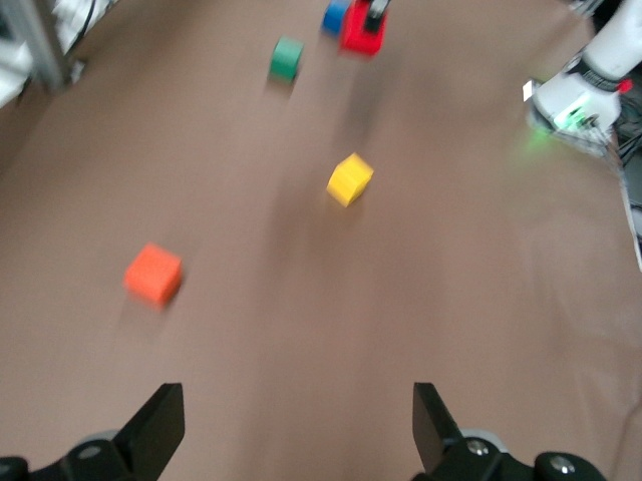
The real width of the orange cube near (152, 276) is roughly 6.6 cm.
